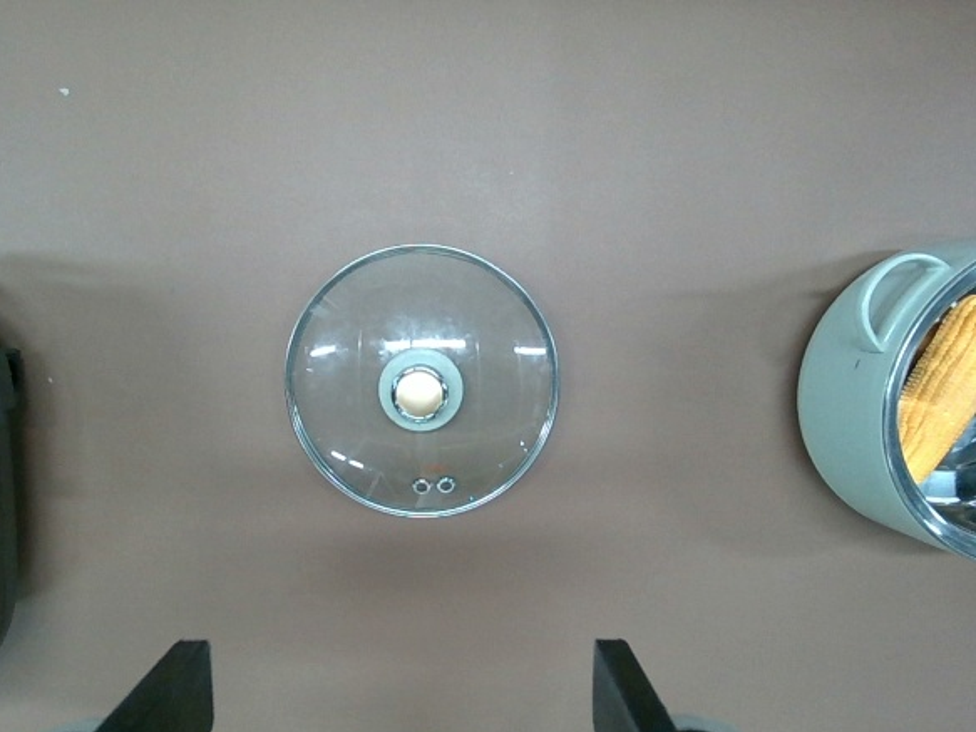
[request] For the lid at (424, 376), give the up-or-down offset from the gripper's boresight in the wrist image. Roughly is fine.
[reply] Up by 0.06 m.
[request] Could you estimate how far the lid at (424, 376) is from the camera? Roughly is fine.
[reply] About 0.51 m.
